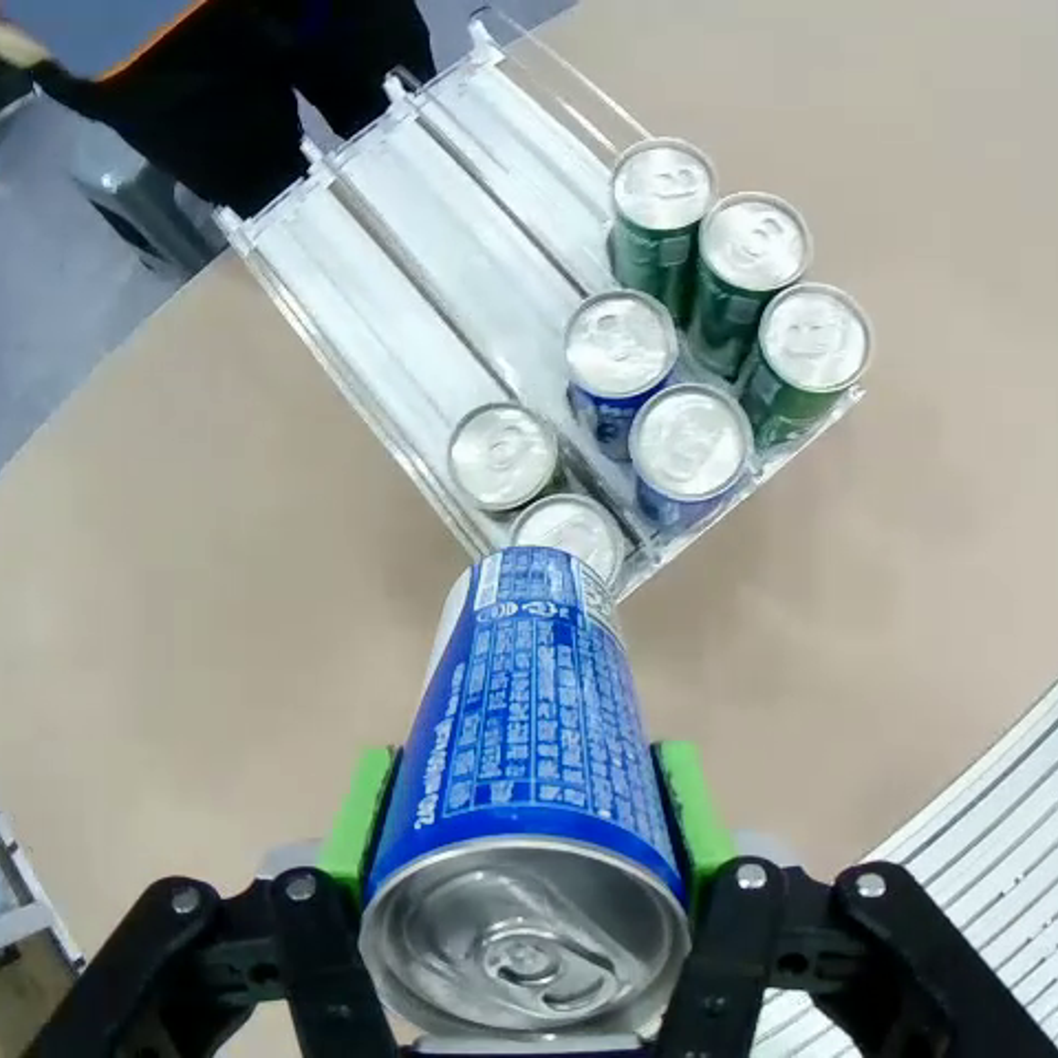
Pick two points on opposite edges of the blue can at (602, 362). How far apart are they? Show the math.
True size ≈ 4.6 cm
Edge pixels: (565, 342), (656, 391)
Size in the image = sqrt((656 - 565)^2 + (391 - 342)^2) = 103 px
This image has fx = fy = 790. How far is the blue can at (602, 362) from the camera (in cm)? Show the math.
Depth = focal length * true size / size in the image = 790 * 4.6 / 103 = 35.3 cm
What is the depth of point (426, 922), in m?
0.105
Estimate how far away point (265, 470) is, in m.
0.512
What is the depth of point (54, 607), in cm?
52.6
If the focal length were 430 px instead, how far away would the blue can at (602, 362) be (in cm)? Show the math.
Depth = focal length * true size / size in the image = 430 * 4.6 / 103 = 19.2 cm
